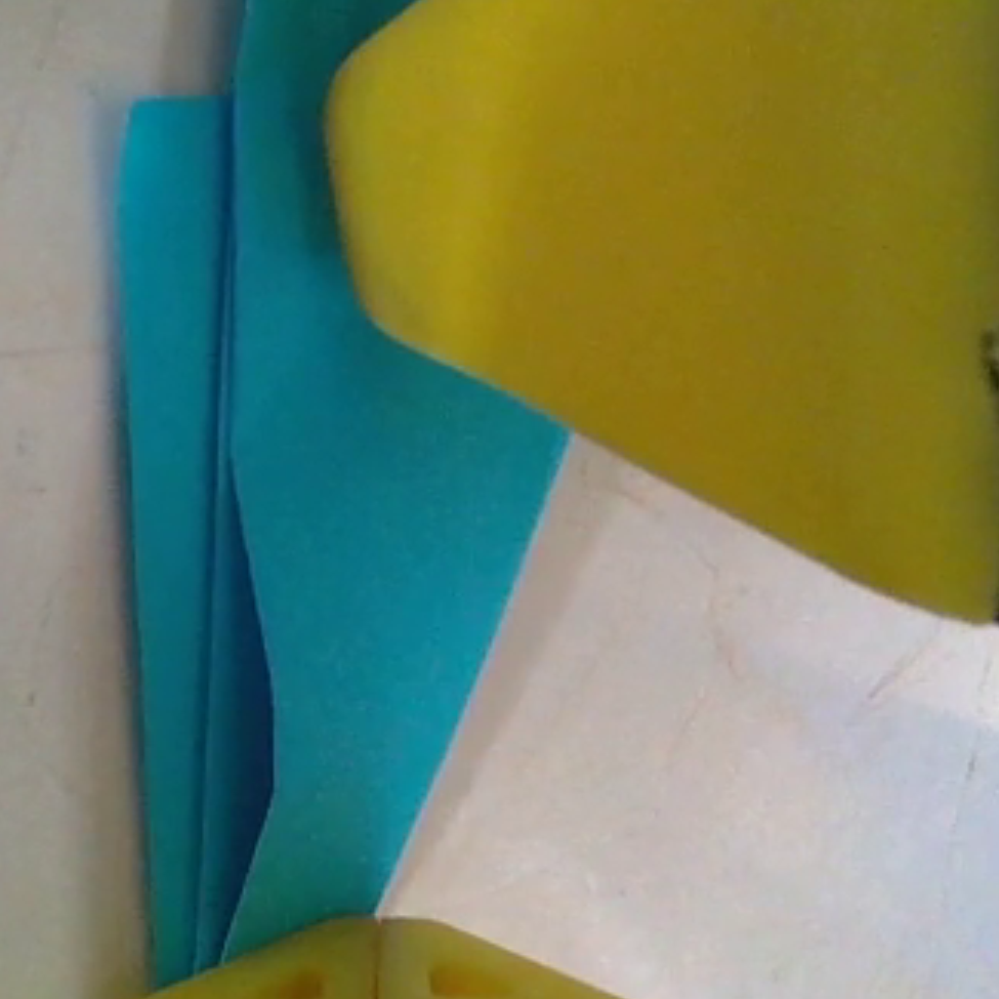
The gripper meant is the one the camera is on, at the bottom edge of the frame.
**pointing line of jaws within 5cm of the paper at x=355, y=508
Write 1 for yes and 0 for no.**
1

